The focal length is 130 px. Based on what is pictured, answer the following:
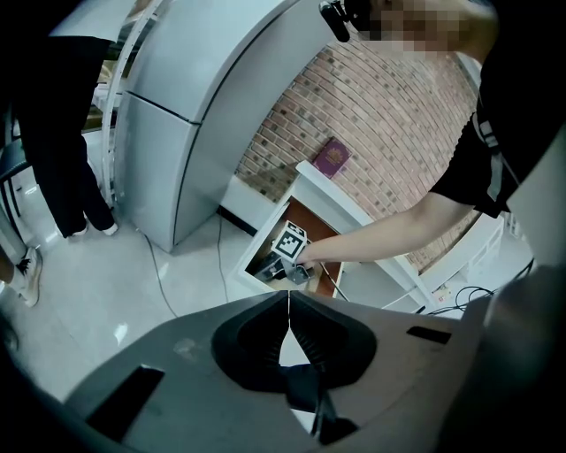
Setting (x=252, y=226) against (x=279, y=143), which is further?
(x=252, y=226)

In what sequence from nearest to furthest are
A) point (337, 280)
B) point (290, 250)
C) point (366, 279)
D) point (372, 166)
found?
point (290, 250) → point (337, 280) → point (372, 166) → point (366, 279)

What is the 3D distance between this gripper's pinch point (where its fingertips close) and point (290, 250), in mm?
205

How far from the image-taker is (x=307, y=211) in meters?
0.49

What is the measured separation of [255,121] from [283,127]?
0.21m

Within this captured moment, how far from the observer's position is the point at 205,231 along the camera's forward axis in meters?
0.86

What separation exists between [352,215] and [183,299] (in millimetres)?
808

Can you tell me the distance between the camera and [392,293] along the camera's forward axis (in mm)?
626

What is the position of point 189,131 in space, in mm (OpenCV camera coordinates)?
(-273, -271, 284)

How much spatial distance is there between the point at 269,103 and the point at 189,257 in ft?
3.19

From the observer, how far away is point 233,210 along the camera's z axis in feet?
3.35

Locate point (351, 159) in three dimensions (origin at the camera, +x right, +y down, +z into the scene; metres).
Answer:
(0.433, -0.441, 0.779)

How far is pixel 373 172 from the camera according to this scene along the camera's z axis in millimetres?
790

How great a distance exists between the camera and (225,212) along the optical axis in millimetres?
1035

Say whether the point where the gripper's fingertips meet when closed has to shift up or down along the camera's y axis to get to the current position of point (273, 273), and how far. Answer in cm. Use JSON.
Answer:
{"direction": "down", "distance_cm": 7.1}

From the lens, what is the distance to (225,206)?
3.321 feet

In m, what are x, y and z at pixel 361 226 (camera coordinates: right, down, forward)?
(0.221, -0.001, 0.363)

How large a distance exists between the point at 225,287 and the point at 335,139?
3.593 feet

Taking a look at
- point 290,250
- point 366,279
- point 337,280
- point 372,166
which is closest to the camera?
point 290,250

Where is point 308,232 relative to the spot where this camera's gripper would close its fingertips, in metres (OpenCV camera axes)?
(0.084, -0.030, 0.433)

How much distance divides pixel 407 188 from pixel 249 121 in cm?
114.8

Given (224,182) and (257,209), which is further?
(257,209)

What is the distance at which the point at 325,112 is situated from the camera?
0.66m

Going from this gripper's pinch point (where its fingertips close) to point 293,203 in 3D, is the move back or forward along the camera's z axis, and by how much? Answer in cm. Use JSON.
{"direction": "forward", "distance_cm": 36.8}

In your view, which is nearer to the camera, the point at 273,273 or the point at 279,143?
the point at 273,273

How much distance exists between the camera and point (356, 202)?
914mm

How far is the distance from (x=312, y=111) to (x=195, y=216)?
0.95 meters
